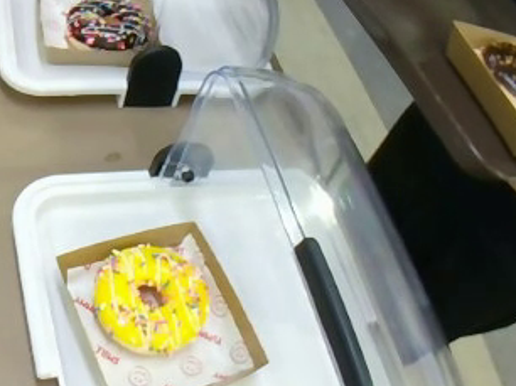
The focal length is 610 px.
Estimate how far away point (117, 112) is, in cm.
61.7
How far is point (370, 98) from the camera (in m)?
2.27
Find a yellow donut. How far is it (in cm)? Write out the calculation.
Pixel: (139, 275)
Edges: (95, 299), (208, 299)
Size in pixels = 208 − 95 = 113 px
True size ≈ 9.2 cm
Depth = focal length × true size / size in pixels = 610 × 9.2 / 113 = 49.7 cm
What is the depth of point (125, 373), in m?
0.47
